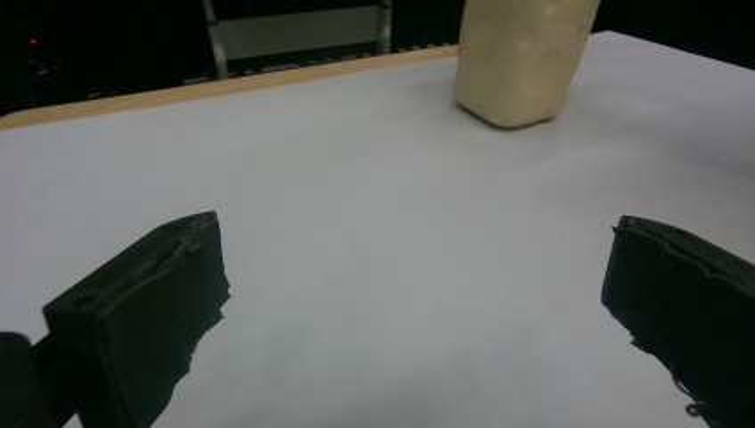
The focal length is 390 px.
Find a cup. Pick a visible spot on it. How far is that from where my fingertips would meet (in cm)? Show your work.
Where the fingertips would meet: at (410, 240), depth ~ 11.4 cm
Cup: at (520, 57), depth ~ 29.5 cm
Forward = object depth - fingertip depth = 29.5 - 11.4 = 18.1 cm
Right of the fingertips ~ 10.0 cm
Down from the fingertips ~ -12.7 cm
Distance = sqrt(forward**2 + right**2 + down**2) = sqrt(18.1**2 + 10.0**2 + (-12.7)**2) = 24.3 cm
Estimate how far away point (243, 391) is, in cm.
15.6
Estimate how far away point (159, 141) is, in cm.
31.1
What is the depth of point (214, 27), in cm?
147.7
